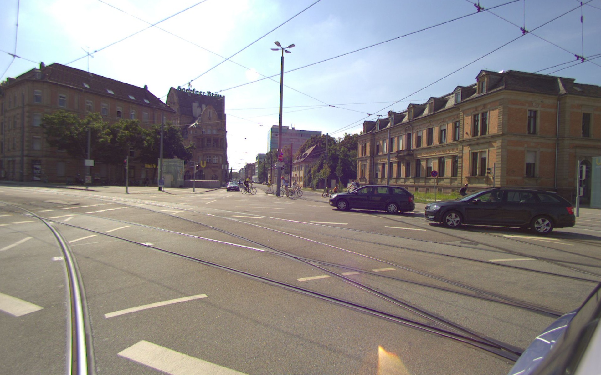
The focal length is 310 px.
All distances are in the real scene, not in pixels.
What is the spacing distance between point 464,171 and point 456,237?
30952mm

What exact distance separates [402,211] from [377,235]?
29.0 ft

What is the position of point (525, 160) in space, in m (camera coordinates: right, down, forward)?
(23.03, -2.30, 31.26)

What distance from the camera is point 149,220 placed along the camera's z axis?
10.7m

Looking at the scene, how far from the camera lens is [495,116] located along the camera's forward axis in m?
31.9

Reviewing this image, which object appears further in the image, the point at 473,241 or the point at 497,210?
the point at 497,210

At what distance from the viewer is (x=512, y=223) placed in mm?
10493

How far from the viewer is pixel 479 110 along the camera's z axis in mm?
34012

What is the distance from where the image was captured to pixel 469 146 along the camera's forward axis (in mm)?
35233

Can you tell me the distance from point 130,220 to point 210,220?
2.70m

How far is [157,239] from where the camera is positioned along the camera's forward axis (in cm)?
745

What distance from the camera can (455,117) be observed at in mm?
38544

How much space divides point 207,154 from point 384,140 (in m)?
43.0

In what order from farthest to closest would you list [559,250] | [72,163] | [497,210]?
[72,163]
[497,210]
[559,250]

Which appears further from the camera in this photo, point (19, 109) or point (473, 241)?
point (19, 109)

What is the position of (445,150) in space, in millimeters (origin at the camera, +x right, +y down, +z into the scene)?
(19294, -4170, 40190)

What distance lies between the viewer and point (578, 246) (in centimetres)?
790

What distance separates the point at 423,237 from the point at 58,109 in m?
60.4

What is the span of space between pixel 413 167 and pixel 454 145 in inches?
352

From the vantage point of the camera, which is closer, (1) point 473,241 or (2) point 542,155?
(1) point 473,241

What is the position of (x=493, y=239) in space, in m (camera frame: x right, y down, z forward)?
(5.41, 1.48, 8.55)

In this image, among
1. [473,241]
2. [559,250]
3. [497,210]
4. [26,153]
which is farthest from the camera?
[26,153]

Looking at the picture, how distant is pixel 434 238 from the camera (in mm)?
8566
